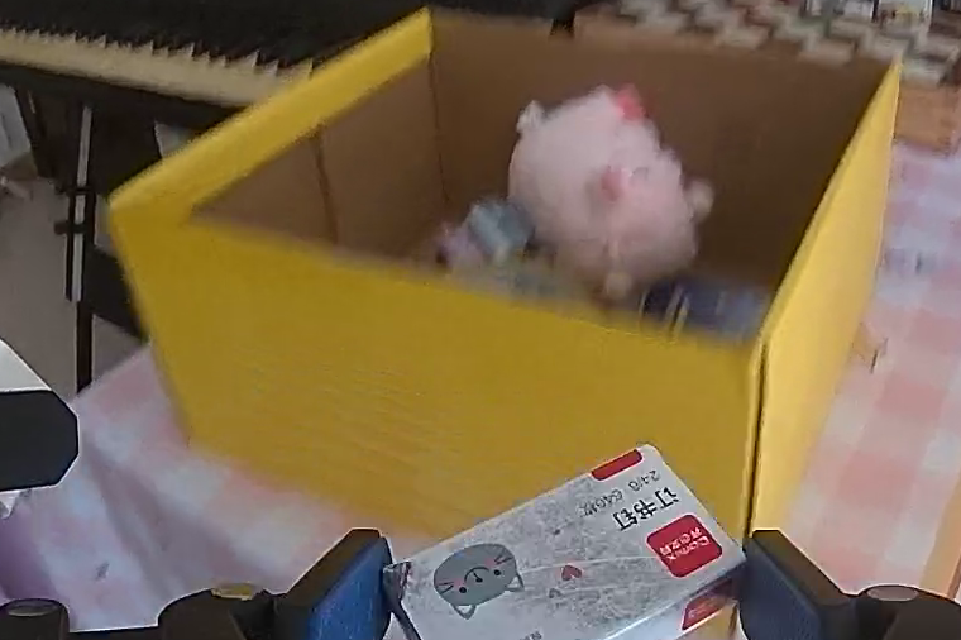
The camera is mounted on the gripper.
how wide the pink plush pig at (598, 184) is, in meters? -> About 0.063m across.
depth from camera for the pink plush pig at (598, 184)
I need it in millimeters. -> Close to 374mm.
